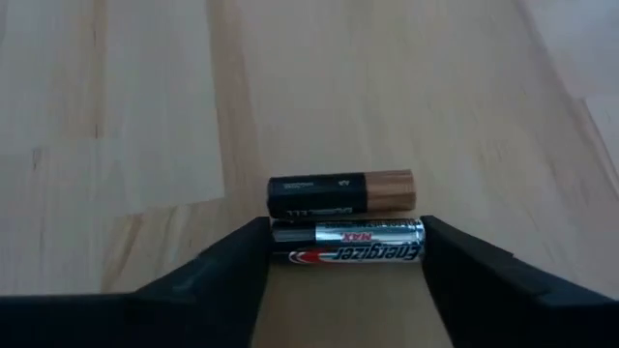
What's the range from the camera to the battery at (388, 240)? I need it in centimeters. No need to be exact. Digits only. 9
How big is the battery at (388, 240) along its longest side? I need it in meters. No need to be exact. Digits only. 0.04
